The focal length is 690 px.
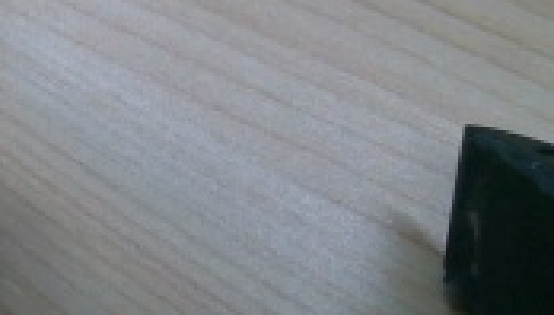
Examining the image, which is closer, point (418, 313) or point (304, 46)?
point (418, 313)

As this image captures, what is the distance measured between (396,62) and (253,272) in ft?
0.209

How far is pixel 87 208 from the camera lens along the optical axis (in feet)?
0.478

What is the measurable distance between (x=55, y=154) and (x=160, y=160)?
2.4 cm

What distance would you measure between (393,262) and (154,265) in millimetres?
49

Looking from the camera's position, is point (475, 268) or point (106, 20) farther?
point (106, 20)

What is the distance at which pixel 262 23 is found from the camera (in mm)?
173

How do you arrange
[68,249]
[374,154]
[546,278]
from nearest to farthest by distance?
[546,278]
[68,249]
[374,154]

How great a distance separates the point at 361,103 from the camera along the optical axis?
0.167 m

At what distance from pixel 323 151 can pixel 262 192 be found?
0.017 metres

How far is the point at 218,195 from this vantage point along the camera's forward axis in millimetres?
152

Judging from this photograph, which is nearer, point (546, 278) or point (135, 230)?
point (546, 278)

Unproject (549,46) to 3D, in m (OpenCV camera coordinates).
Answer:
(0.064, -0.027, 0.183)

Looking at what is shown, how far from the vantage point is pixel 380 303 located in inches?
5.81

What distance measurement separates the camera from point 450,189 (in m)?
0.161

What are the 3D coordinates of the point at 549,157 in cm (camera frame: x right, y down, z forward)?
(3.4, 0.0, 9.9)

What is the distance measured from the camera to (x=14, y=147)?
0.488 ft

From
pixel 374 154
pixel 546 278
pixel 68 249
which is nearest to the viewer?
pixel 546 278

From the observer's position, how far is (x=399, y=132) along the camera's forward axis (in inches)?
6.52

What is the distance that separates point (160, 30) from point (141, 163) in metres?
0.037

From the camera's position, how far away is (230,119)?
161 millimetres

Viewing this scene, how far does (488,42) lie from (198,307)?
0.097 meters

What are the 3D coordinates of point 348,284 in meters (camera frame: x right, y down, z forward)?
(0.014, 0.026, 0.148)
